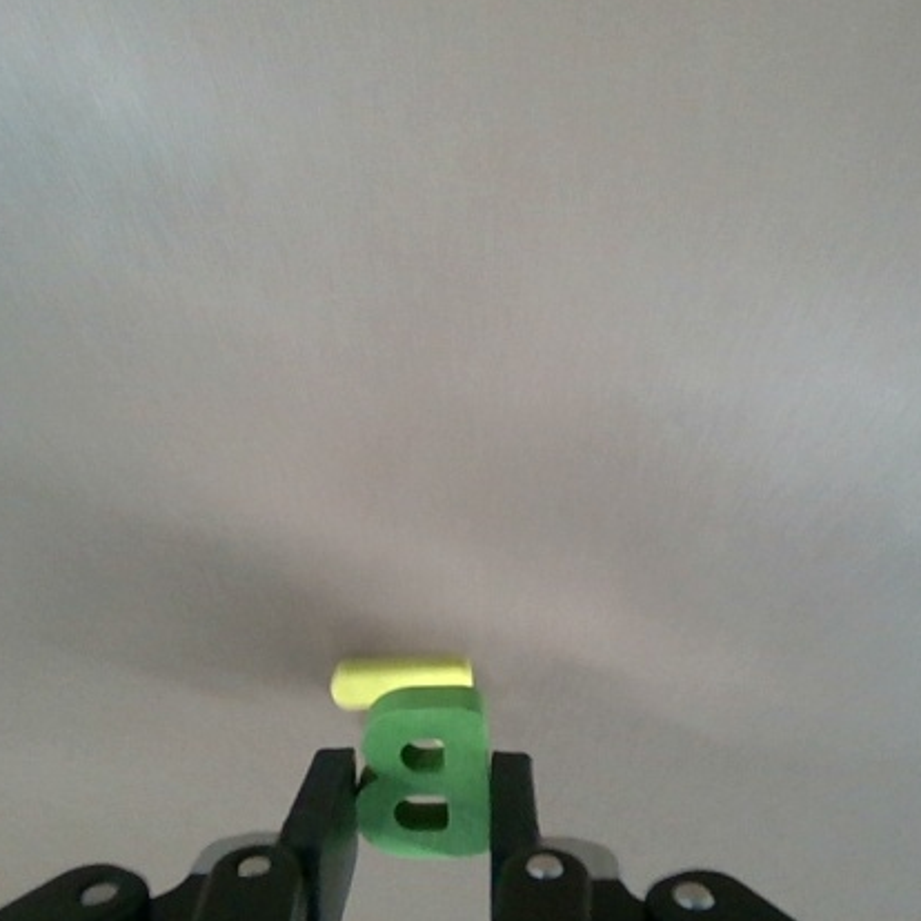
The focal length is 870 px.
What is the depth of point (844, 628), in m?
0.212
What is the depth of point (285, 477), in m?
0.199
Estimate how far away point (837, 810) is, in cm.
22.3
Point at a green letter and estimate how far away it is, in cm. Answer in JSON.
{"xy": [426, 799], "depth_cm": 16.4}
